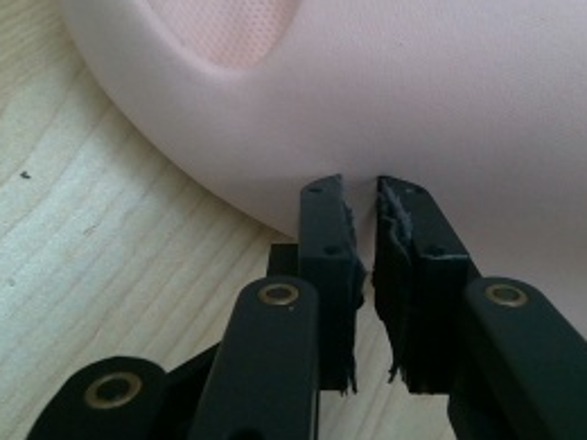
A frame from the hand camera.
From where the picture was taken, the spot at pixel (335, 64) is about 0.09 metres away.
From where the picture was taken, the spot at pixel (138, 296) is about 0.12 metres away.
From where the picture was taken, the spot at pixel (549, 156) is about 0.09 metres away.
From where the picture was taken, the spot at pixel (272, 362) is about 0.06 metres away.
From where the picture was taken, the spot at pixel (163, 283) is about 0.12 metres away.
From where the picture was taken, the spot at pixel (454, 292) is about 0.08 metres away.
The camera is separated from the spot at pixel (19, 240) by 0.11 metres.
